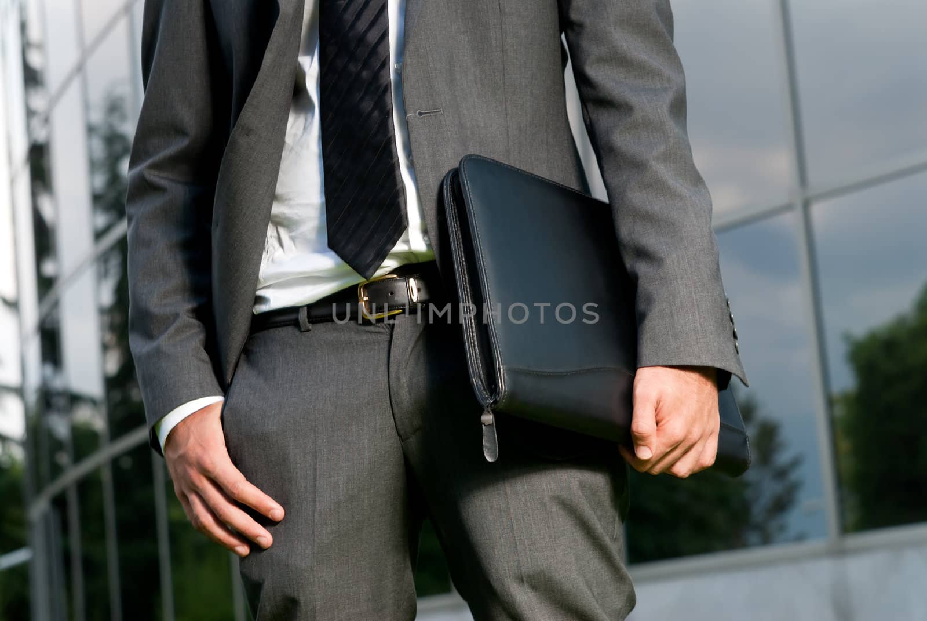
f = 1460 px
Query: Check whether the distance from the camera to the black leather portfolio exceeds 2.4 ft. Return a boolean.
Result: True
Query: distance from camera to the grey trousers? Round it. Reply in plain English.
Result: The grey trousers appears at a camera distance of 5 ft.
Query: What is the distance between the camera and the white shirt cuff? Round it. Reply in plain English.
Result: The distance between the lens and the white shirt cuff is 5 ft.
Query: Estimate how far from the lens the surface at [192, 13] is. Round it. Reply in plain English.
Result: The estimated depth of the surface at [192, 13] from the camera is 5 ft.
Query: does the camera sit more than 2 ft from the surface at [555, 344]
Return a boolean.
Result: True
